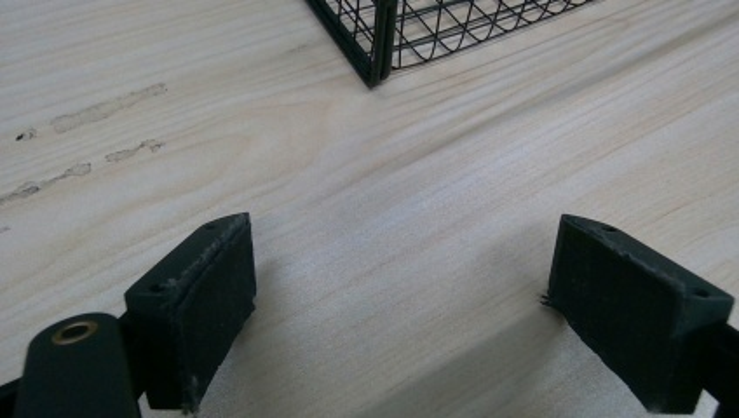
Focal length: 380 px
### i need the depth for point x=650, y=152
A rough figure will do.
Approx. 185mm

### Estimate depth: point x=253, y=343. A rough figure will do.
Approx. 137mm

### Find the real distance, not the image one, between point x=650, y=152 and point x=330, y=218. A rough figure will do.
Approx. 160mm

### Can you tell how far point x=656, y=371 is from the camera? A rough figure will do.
Approx. 77mm

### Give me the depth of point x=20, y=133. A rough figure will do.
Approx. 178mm

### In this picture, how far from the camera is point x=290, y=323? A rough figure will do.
Approx. 140mm

